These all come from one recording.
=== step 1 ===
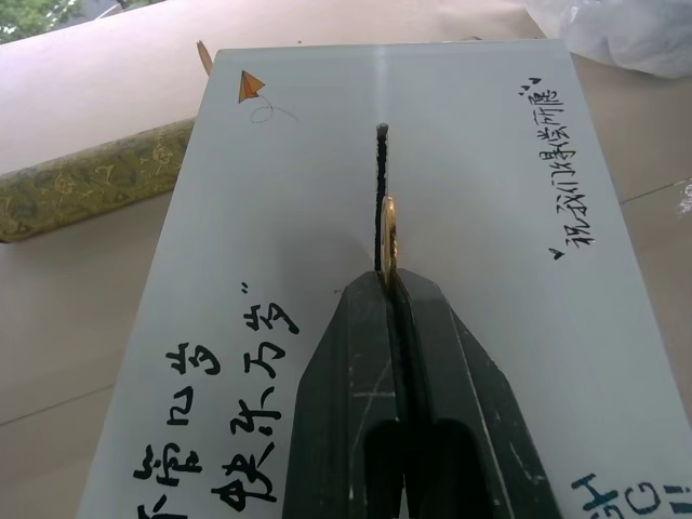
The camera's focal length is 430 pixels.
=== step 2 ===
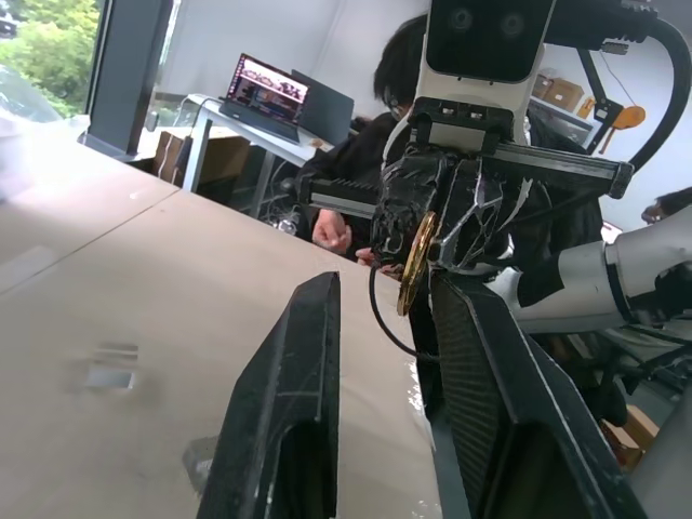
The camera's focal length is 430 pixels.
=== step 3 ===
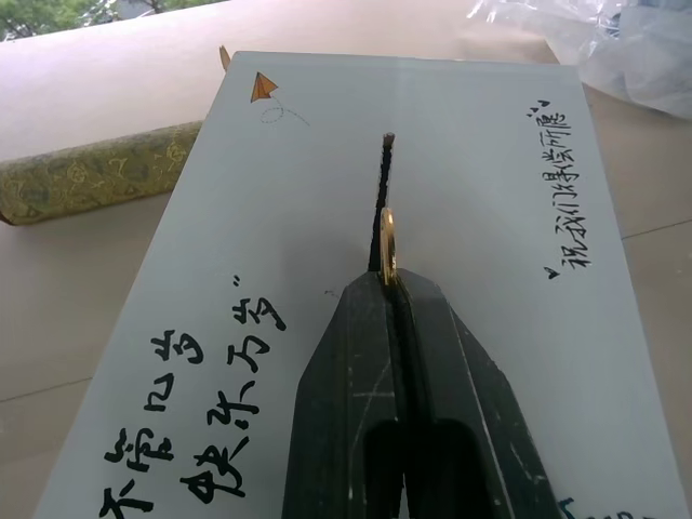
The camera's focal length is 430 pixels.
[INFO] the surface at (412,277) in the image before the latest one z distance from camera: 10.1 cm.
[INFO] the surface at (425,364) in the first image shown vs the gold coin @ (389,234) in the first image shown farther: The gold coin @ (389,234) in the first image shown.
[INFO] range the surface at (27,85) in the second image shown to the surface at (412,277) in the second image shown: 47.7 cm.
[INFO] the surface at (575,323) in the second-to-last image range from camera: 31.5 cm.
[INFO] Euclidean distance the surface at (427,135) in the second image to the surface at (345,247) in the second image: 66.5 cm.
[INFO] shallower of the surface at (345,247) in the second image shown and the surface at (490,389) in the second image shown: The surface at (490,389) in the second image shown.
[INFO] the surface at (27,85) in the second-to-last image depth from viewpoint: 40.7 cm.
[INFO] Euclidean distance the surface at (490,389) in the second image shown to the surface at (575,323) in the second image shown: 29.4 cm.
